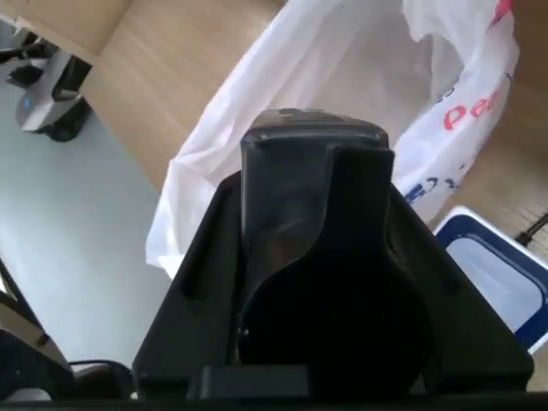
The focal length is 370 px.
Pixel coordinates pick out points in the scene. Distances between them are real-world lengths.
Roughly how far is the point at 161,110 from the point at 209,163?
0.172 metres

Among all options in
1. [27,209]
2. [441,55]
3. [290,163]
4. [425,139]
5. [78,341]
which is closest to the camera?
[290,163]

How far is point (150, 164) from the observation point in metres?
0.474

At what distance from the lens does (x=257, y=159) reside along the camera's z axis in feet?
0.302

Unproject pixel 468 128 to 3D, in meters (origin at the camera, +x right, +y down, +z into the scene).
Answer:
(0.124, -0.049, 0.238)

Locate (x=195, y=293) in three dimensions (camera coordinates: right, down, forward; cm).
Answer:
(-1.7, 2.0, 8.3)

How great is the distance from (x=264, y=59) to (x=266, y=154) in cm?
23.8

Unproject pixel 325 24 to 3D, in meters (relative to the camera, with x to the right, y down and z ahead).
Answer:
(0.043, -0.149, 0.305)

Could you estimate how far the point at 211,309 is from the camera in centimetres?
7.7

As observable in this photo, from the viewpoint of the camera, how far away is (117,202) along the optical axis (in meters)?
1.532

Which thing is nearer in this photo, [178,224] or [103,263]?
[178,224]

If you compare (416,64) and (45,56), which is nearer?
(416,64)

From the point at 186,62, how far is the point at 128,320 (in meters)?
1.155

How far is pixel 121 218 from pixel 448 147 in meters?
1.457

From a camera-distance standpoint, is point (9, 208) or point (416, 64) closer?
point (416, 64)

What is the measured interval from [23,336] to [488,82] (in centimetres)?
48.0

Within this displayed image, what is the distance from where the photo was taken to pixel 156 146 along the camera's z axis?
1.552ft

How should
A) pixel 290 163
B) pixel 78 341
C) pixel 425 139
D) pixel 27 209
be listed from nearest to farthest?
pixel 290 163, pixel 425 139, pixel 78 341, pixel 27 209

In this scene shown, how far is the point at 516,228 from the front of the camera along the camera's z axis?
0.911 ft

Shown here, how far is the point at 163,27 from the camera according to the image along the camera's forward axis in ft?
1.688

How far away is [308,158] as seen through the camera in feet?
0.295

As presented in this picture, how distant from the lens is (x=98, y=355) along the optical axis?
1396 mm

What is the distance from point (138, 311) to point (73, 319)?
0.360 meters
